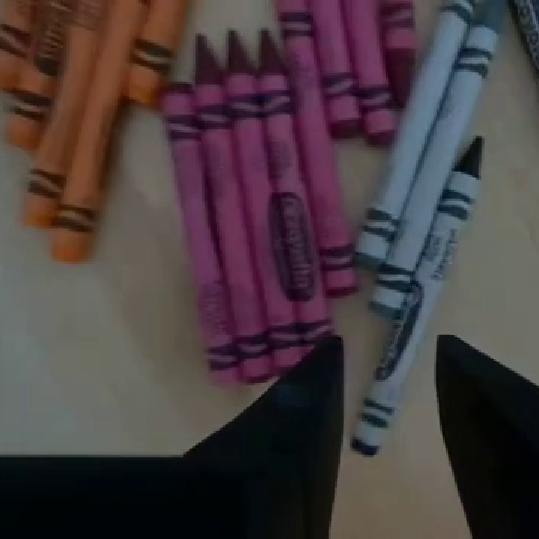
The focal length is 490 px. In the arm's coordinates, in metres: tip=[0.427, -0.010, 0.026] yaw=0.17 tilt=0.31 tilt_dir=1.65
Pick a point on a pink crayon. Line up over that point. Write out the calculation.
Pink crayon: at (216, 324)
Spot straight below the gripper: (376, 331)
Offset right in the picture ≈ -0.044 m
Offset up in the picture ≈ 0.004 m
Picture right, in the arm's axes = (cos(yaw), sin(yaw)) = (cos(0.17), sin(0.17)) = (0.986, 0.169)
Picture up, in the arm's axes = (-sin(yaw), cos(yaw)) = (-0.169, 0.986)
Move = offset right × picture right + offset up × picture up = -0.044 × (0.986, 0.169) + 0.004 × (-0.169, 0.986) = (-0.044, -0.003) m
Target = tip + move = (0.427, -0.010) + (-0.044, -0.003) = (0.383, -0.013) m
Distance to move = √((-0.044)² + (-0.003)²) = 0.044 m
Lined up to begin with (within 0.02 m)? 0.044 ≥ 0.02, so no
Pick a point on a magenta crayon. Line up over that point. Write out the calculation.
Magenta crayon: at (237, 256)
Spot straight below the gripper: (376, 331)
Offset right in the picture ≈ -0.038 m
Offset up in the picture ≈ 0.022 m
Picture right, in the arm's axes = (cos(yaw), sin(yaw)) = (cos(0.17), sin(0.17)) = (0.986, 0.169)
Picture up, in the arm's axes = (-sin(yaw), cos(yaw)) = (-0.169, 0.986)
Move = offset right × picture right + offset up × picture up = -0.038 × (0.986, 0.169) + 0.022 × (-0.169, 0.986) = (-0.041, 0.015) m
Target = tip + move = (0.427, -0.010) + (-0.041, 0.015) = (0.386, 0.005) m
Distance to move = √((-0.041)² + 0.015²) = 0.044 m
Lined up to begin with (within 0.02 m)? 0.044 ≥ 0.02, so no
